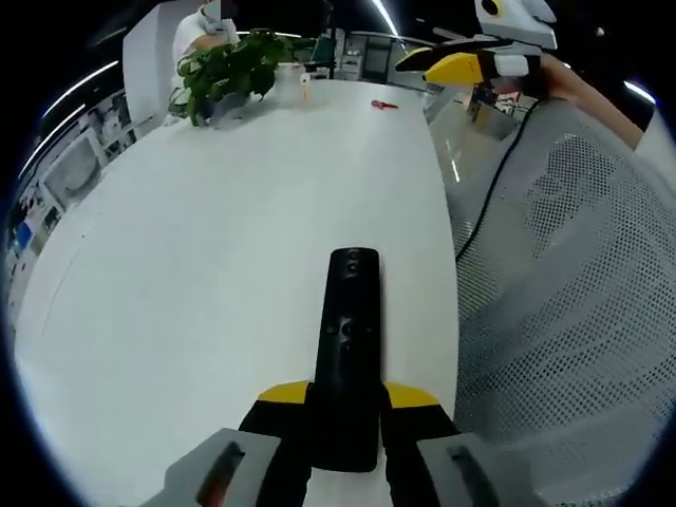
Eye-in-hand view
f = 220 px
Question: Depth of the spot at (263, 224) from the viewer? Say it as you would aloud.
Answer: twenty centimetres

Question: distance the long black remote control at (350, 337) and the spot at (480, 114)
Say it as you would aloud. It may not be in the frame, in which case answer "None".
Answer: five hundred fifty-four centimetres

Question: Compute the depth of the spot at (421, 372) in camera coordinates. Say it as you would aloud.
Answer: thirteen centimetres

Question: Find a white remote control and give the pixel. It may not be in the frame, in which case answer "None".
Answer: None

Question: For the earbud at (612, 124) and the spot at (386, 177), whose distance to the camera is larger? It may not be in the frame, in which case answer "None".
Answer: None

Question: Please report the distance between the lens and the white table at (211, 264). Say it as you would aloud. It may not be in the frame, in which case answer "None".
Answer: seventeen centimetres

